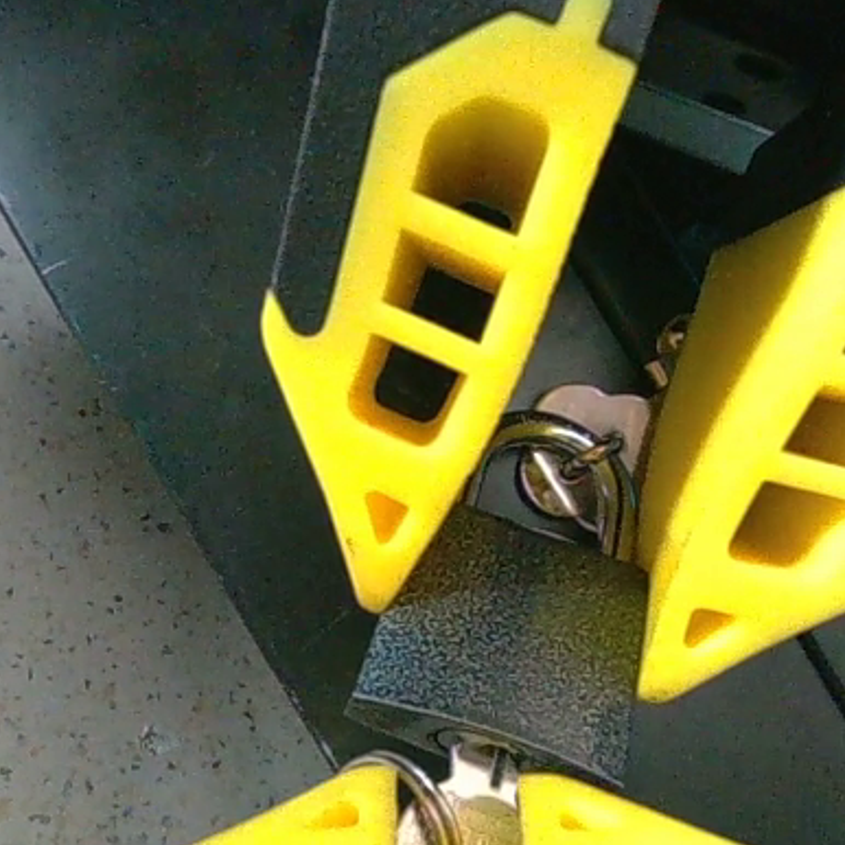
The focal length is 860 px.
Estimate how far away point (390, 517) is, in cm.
9.3
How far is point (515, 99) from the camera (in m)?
0.069
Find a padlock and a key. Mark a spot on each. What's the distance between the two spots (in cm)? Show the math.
Padlock: at (506, 644), depth ~ 9.5 cm
Key: at (482, 784), depth ~ 9.3 cm
Gap across the image ~ 1.5 cm
Depth gap = 9.5 - 9.3 = 0.2 cm
Distance = sqrt(gap across the image**2 + depth gap**2) = sqrt(1.5**2 + 0.2**2) = 1.5 cm
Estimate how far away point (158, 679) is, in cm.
23.7
